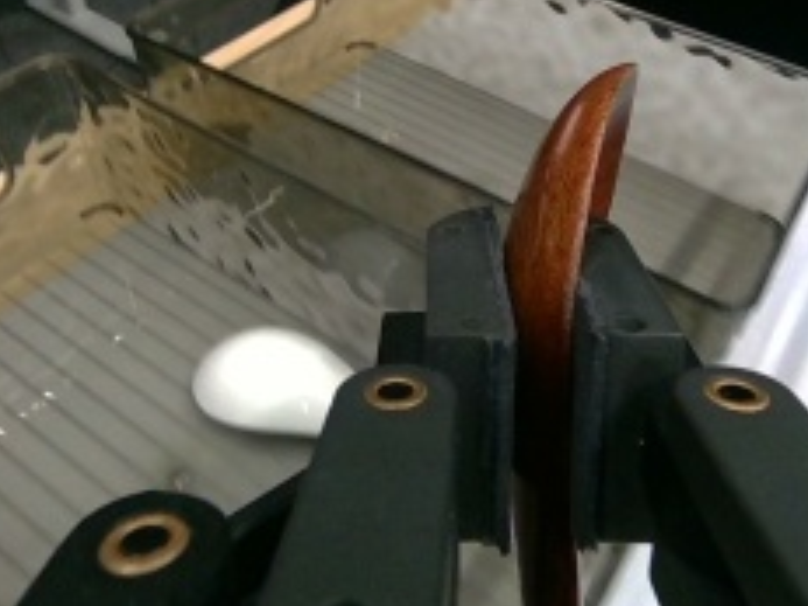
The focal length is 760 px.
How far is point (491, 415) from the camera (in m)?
0.080
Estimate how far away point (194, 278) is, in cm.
30.7
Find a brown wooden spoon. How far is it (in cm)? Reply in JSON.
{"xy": [568, 194], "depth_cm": 9.4}
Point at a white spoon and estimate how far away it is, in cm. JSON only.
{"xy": [267, 376], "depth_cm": 25.7}
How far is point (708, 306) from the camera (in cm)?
21.5
